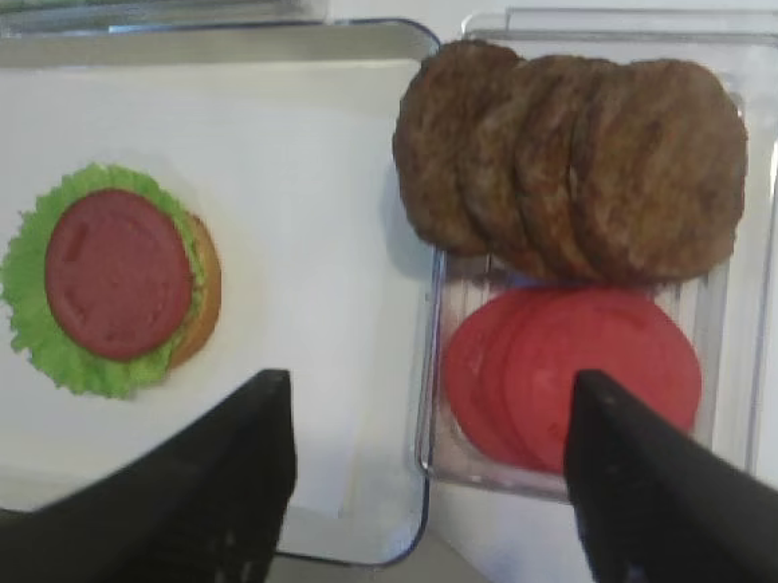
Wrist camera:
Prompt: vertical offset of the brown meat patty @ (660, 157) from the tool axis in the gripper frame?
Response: Up 0.7 inches

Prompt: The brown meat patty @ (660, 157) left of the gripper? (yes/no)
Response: No

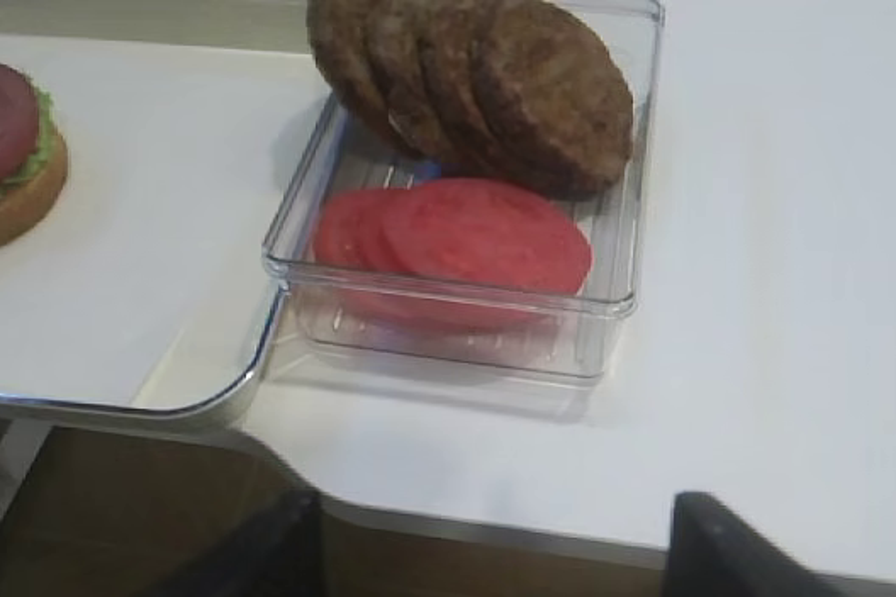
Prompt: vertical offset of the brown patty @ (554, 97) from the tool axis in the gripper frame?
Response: Up 2.0 inches

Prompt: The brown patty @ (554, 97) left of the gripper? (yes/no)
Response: No

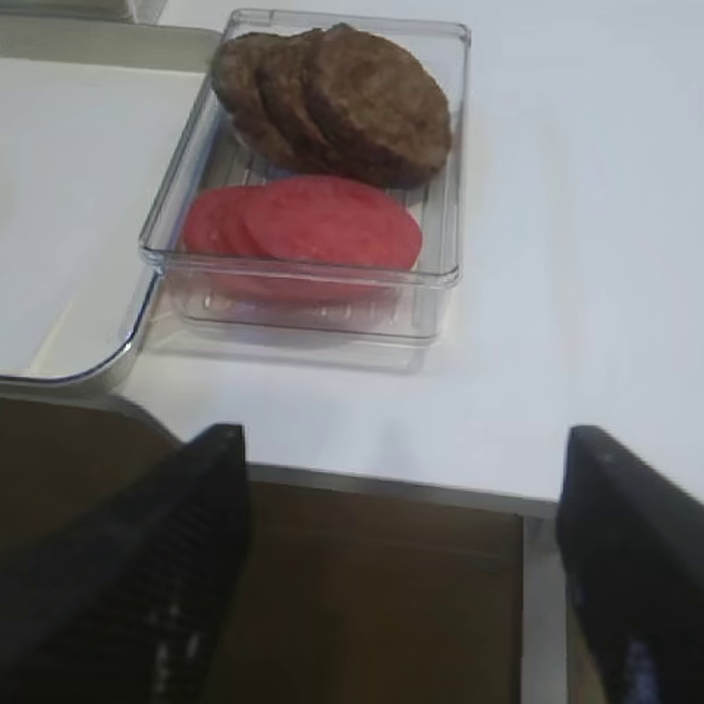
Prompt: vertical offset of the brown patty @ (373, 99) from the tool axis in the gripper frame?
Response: Up 1.7 inches

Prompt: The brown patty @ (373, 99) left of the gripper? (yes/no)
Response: Yes

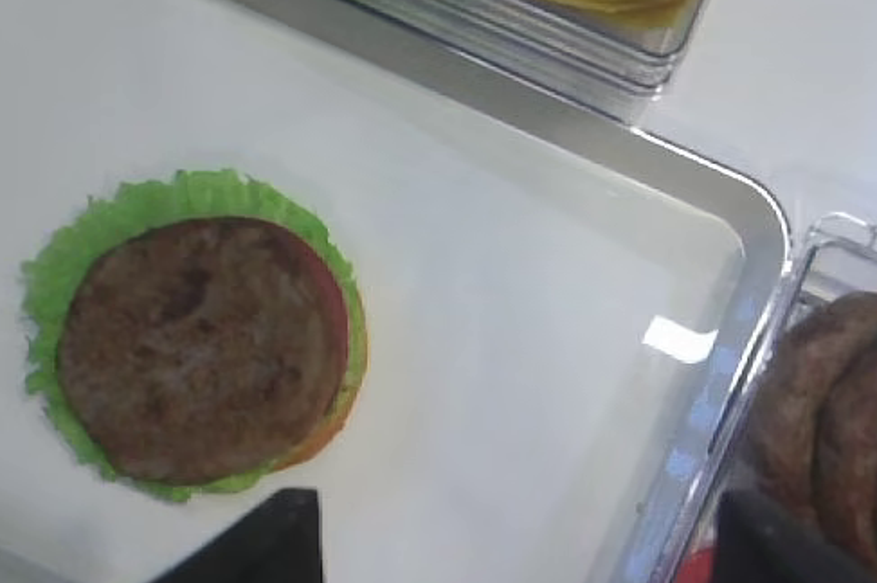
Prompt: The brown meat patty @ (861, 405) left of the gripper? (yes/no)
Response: No

